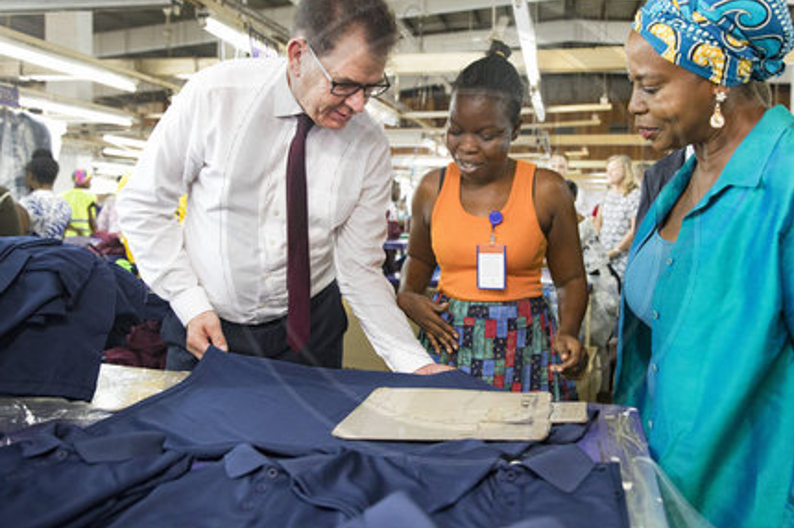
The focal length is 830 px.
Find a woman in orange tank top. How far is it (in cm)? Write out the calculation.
Position in the image: (486, 231)
Opposite edges: (475, 61), (512, 390)
Apparent size = √((512 - 475)² + (390 - 61)²) = 331 px
Physical size ≈ 81.2 cm
Depth = focal length · physical size / apparent size = 830 · 81.2 / 331 = 203.6 cm
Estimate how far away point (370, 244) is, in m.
2.003
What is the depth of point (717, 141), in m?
1.535
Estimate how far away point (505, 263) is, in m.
2.003
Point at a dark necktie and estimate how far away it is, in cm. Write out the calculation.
Position in the image: (298, 240)
Opposite edges: (298, 351), (300, 115)
Apparent size = √((300 - 298)² + (351 - 115)²) = 236 px
Physical size ≈ 51.4 cm
Depth = focal length · physical size / apparent size = 830 · 51.4 / 236 = 180.8 cm
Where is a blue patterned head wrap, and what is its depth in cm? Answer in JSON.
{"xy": [721, 19], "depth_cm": 139.8}
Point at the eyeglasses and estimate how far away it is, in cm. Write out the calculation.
Position in the image: (349, 85)
Opposite edges: (305, 45), (383, 93)
Apparent size = √((383 - 305)² + (93 - 45)²) = 92 px
Physical size ≈ 19.2 cm
Depth = focal length · physical size / apparent size = 830 · 19.2 / 92 = 173.2 cm
